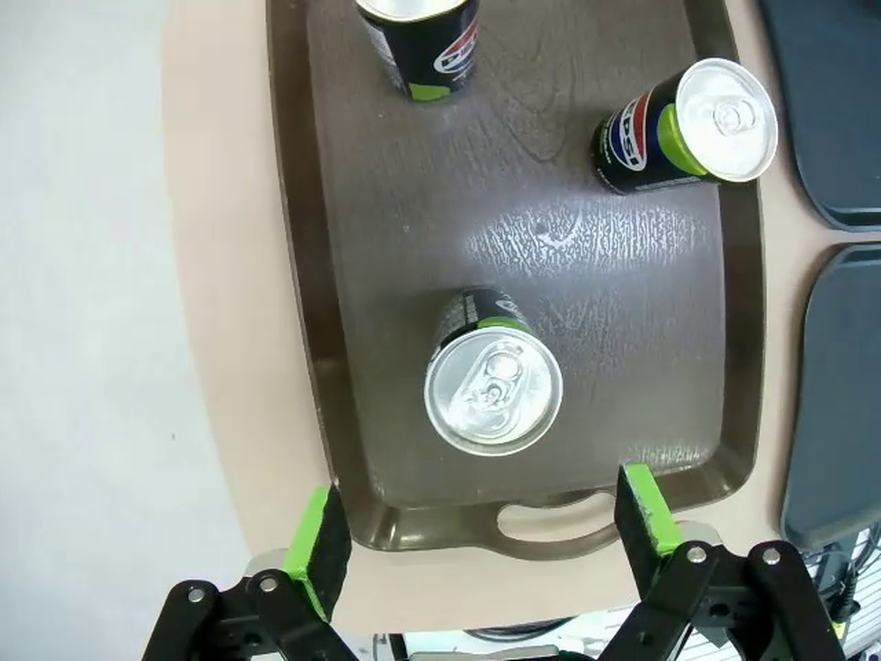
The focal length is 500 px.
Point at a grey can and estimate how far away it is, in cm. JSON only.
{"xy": [493, 382], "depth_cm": 18.3}
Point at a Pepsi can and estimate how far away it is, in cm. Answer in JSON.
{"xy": [705, 124], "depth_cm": 16.3}
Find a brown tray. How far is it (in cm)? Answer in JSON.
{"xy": [472, 189], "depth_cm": 28.4}
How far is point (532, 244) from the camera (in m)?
0.290
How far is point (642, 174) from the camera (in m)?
0.224
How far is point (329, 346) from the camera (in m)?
0.296
